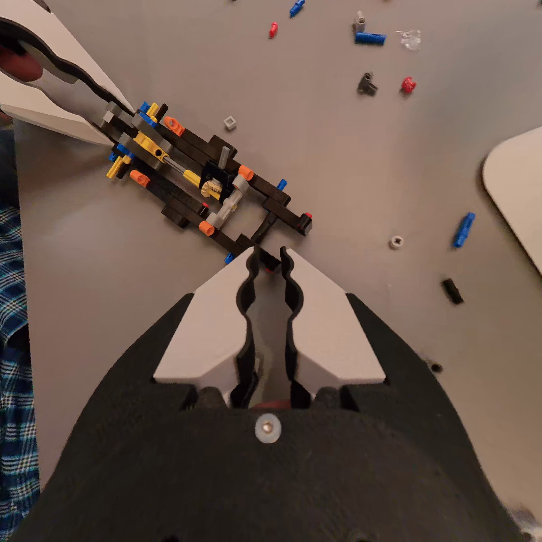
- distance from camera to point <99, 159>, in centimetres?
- ~20.4 cm.
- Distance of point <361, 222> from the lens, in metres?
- ~0.162 m.
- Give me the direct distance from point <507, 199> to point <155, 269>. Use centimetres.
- ~24.9 cm.
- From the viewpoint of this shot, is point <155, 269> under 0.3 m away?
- Yep.
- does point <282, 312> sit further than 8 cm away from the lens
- Yep.
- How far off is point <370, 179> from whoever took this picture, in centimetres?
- ~16.7 cm.
